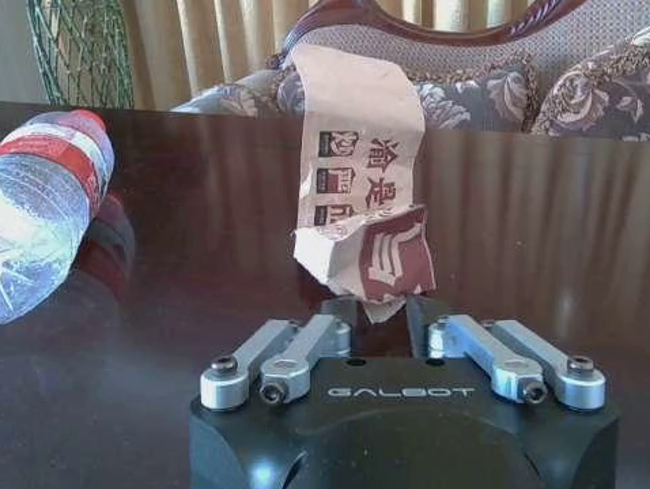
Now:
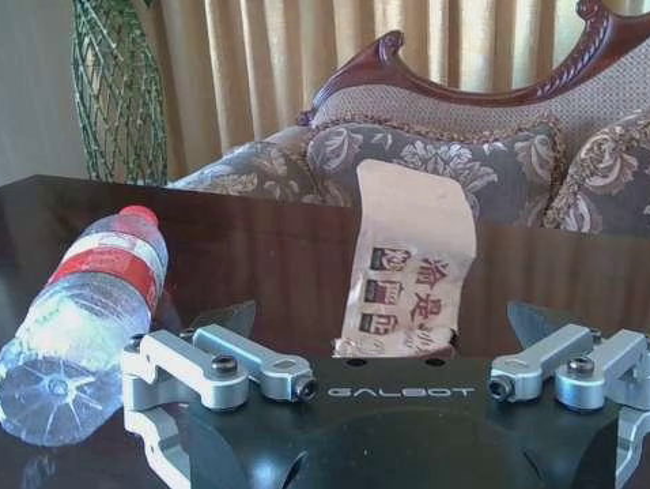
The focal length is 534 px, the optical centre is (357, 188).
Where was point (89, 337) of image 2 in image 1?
[14, 210]
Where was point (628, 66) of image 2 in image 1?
[602, 1]
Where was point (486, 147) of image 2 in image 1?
[459, 86]
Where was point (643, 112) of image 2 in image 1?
[616, 47]
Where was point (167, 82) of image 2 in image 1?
[132, 26]
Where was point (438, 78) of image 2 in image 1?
[412, 18]
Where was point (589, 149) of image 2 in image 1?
[561, 85]
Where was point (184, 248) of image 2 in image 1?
[136, 158]
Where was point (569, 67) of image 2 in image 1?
[543, 4]
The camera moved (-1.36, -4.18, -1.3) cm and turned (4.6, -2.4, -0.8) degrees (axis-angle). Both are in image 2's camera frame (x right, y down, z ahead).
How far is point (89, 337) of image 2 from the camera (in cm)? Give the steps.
Same point in image 1: (14, 210)
Lens distortion: small
Without the rotation = (14, 210) rotated by (-4.6, 2.4, 0.8) degrees = (42, 248)
Shift in y = 248 - 337 = -89 px
Pixels from centre = 248 - 188 = 60 px
Depth = (focal length × move down - pixels from centre × move ahead) / shift = (534 × (-4.18) - 60 × (-1.3)) / (-89) = (-2232.12 - (-78)) / (-89) = -2154.12 / (-89) = 24.2 cm
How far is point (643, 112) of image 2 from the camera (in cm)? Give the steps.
Same point in image 1: (616, 47)
Lens distortion: small
Without the rotation = (616, 47) rotated by (-4.6, 2.4, 0.8) degrees = (641, 93)
Shift in y = 93 - 112 = -19 px
Pixels from centre = 93 - 188 = -95 px
Depth = (focal length × move down - pixels from centre × move ahead) / shift = (534 × (-4.18) - (-95) × (-1.3)) / (-19) = (-2232.12 - 123.5) / (-19) = -2355.62 / (-19) = 124.0 cm
